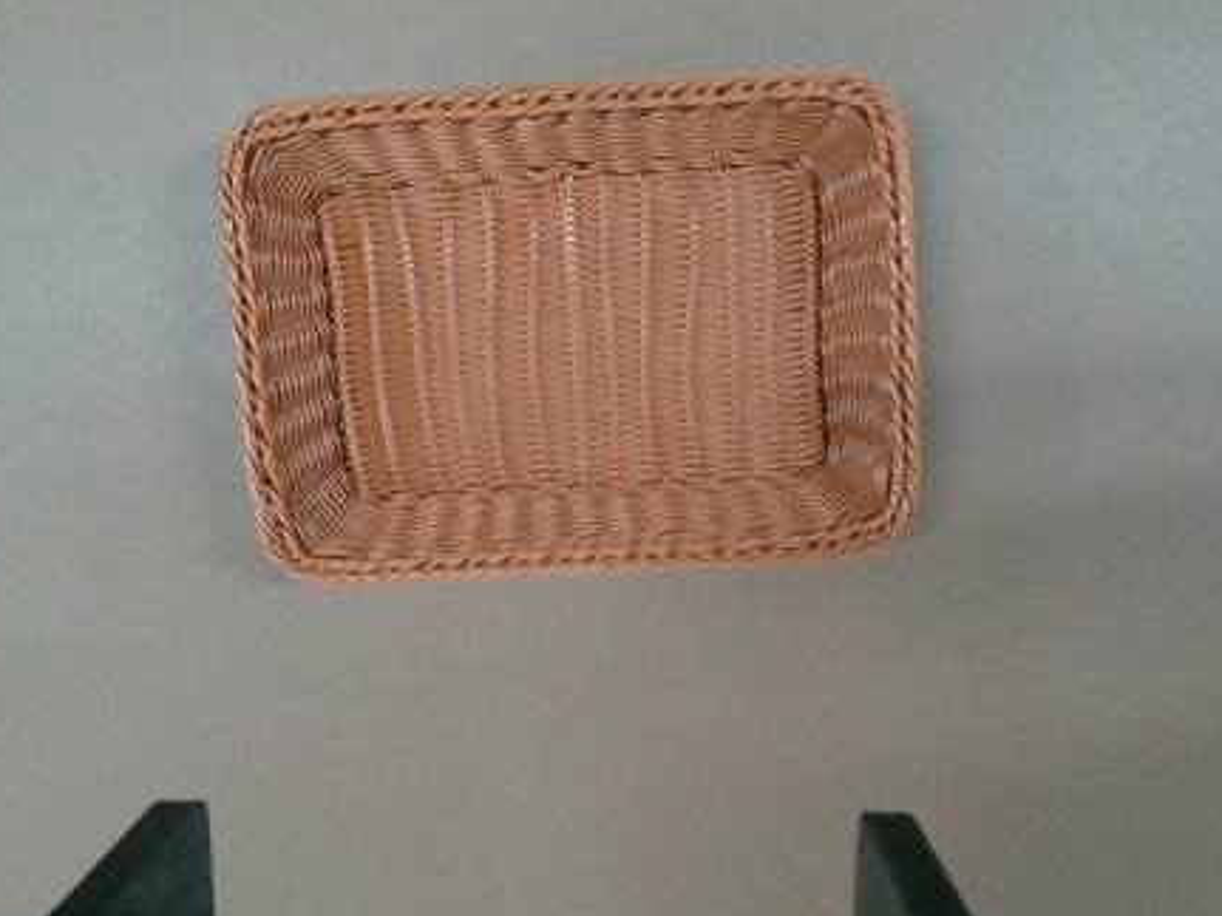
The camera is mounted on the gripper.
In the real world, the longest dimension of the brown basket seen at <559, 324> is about 34 centimetres.
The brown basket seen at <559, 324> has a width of 24 centimetres.
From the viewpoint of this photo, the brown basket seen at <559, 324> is 61 centimetres away.
